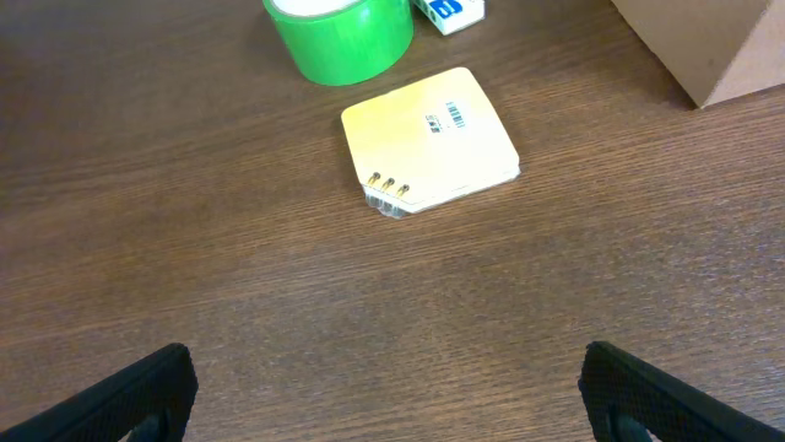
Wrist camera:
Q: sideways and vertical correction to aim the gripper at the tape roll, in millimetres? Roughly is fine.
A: Left: 26 millimetres, then up: 67 millimetres.
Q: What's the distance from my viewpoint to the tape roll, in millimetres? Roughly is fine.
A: Approximately 232 millimetres.
